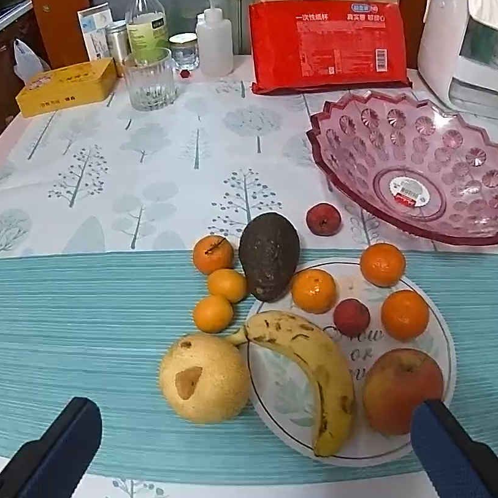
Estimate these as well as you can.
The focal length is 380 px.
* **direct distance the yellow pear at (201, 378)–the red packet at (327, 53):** 53.2 cm
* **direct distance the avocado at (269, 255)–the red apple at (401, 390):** 15.9 cm
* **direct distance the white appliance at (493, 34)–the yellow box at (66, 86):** 74.2 cm
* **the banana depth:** 29.6 cm
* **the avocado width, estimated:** 5.7 cm
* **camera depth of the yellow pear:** 26.3 cm
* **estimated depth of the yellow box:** 54.0 cm
